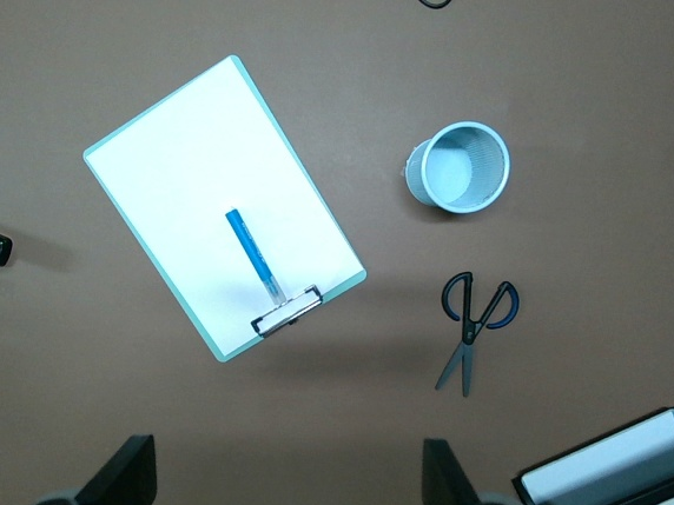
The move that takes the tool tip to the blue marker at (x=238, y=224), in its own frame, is 87 millimeters to the left, 87 millimeters up and 396 millimeters forward.
